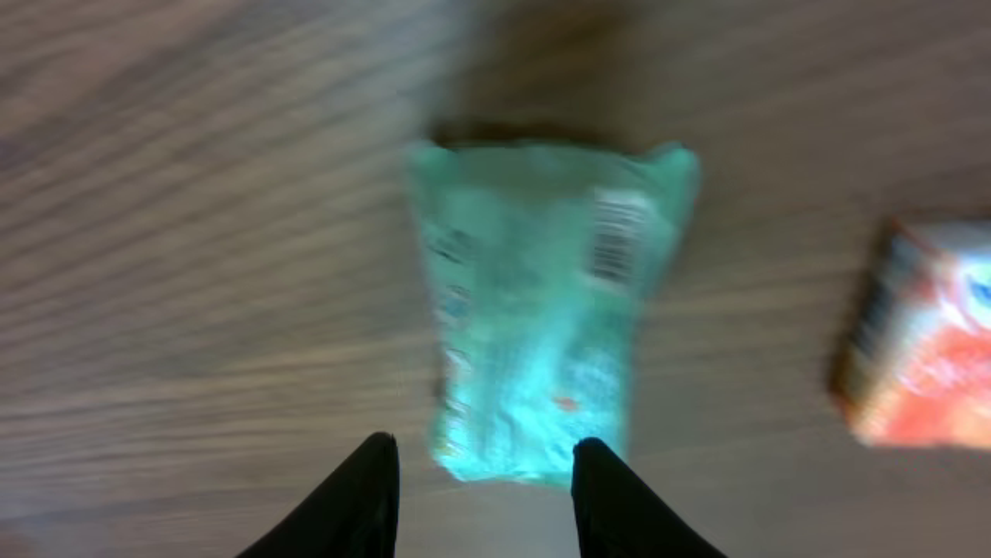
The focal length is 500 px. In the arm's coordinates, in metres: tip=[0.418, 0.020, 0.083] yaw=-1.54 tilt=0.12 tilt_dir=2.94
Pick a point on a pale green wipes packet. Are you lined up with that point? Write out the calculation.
Pale green wipes packet: at (552, 217)
Going straight down, the gripper lands at: (498, 290)
Error right in the image ≈ 0.014 m
Error up in the image ≈ 0.021 m
Image right, in the arm's axes = (cos(yaw), sin(yaw)) = (cos(-1.54), sin(-1.54)) = (0.031, -1.000)
Image up, in the arm's axes = (-sin(yaw), cos(yaw)) = (1.000, 0.031)
Move = error right × image right + error up × image up = 0.014 × (0.031, -1.000) + 0.021 × (1.000, 0.031) = (0.021, -0.013) m
Target = tip + move = (0.418, 0.020) + (0.021, -0.013) = (0.439, 0.007) m
Length of the move = √(0.021² + (-0.013)²) = 0.025 m
Lined up (within 0.02 m)? 0.025 ≥ 0.02, so no
